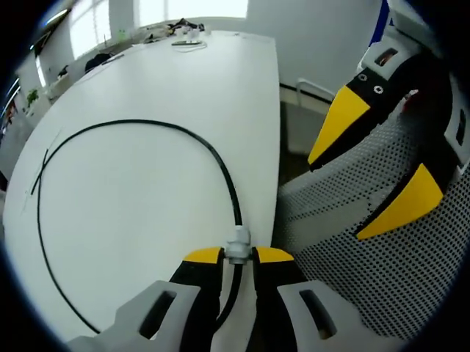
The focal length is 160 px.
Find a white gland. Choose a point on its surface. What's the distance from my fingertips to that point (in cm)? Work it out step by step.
Where the fingertips would meet: at (241, 249), depth ≈ 11.6 cm
White gland: at (236, 244), depth ≈ 11.0 cm
Ahead = object depth - fingertip depth = 11.0 - 11.6 = -0.6 cm
Right of the fingertips ≈ -0.4 cm
Down from the fingertips ≈ -0.7 cm
Total distance = √(ahead² + right² + down²) = √((-0.6)² + (-0.4)² + (-0.7)²) = 1.0 cm
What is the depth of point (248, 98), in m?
0.280
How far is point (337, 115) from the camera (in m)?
0.063
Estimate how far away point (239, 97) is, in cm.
27.7
